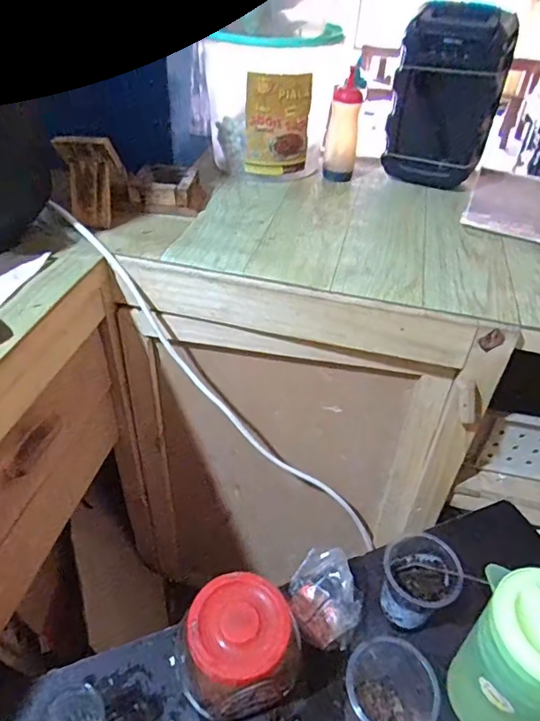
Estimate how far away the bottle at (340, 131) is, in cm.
96.8
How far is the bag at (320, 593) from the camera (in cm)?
65.0
